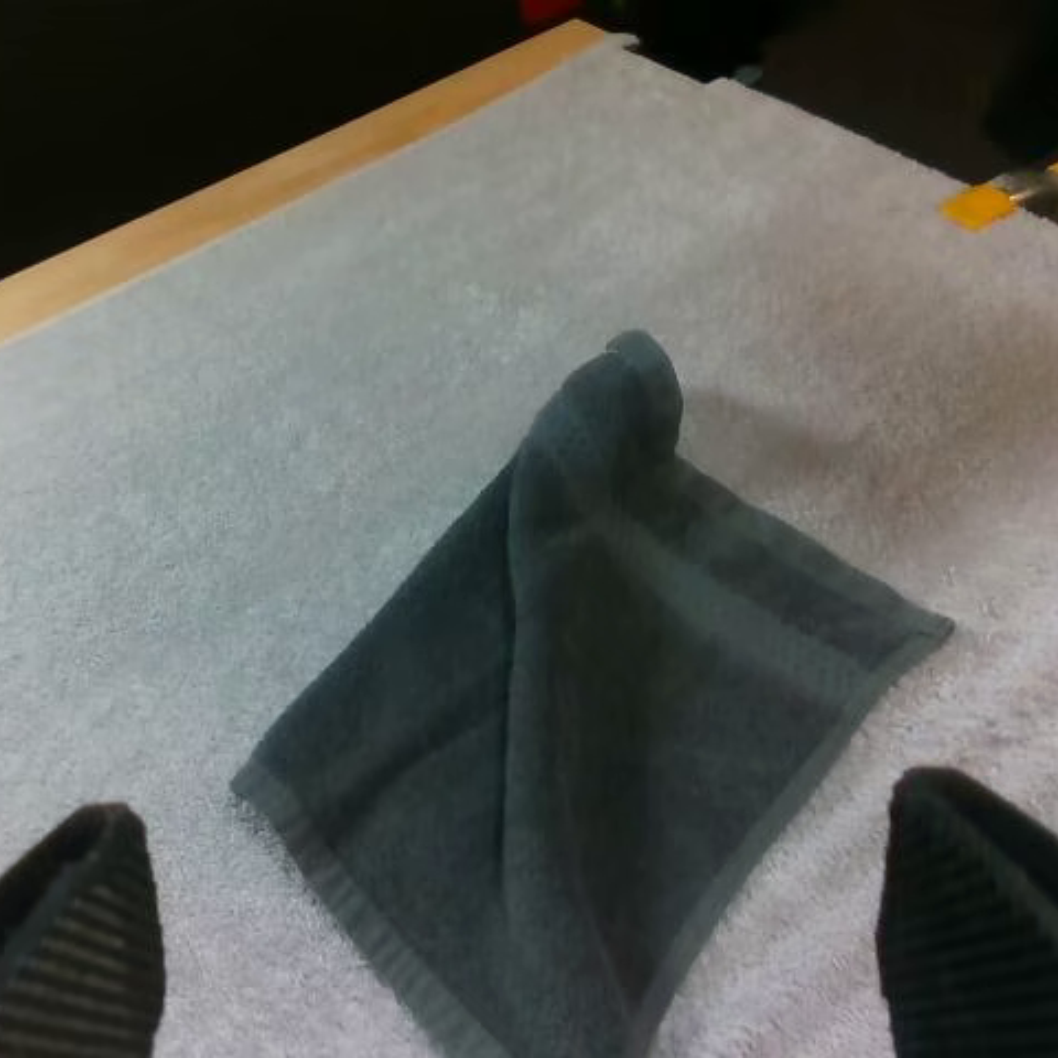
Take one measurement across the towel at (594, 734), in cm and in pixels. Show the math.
Physical size ≈ 17.2 cm
Opposite edges: (409, 577), (750, 867)
Apparent size = sqrt((750 - 409)^2 + (867 - 577)^2) = 448 px
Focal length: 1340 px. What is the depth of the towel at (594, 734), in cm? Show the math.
Distance from the camera = focal length * physical size / apparent size = 1340 * 17.2 / 448 = 51.4 cm
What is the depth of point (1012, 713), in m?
0.49
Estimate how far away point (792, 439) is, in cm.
58.5
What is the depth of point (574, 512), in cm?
54.0
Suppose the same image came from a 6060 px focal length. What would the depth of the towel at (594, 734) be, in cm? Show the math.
Distance from the camera = focal length * physical size / apparent size = 6060 * 17.2 / 448 = 232.7 cm
